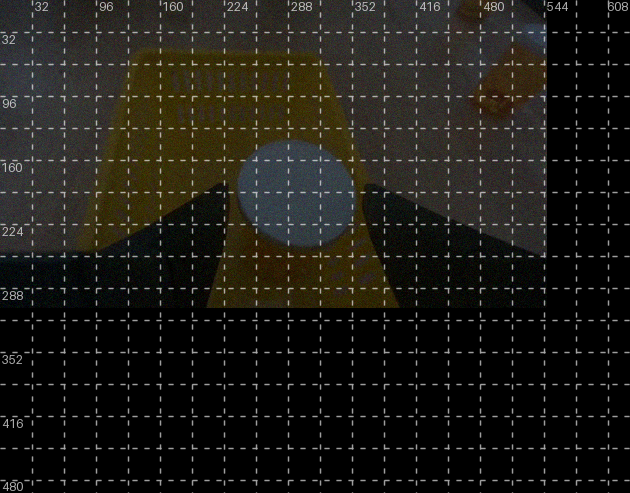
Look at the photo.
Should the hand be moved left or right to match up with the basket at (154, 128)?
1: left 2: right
1
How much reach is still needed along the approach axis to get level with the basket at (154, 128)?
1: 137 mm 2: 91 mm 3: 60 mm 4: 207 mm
3
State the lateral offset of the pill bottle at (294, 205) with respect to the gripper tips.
left by 3 mm
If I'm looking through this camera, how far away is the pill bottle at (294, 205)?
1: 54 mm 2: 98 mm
2
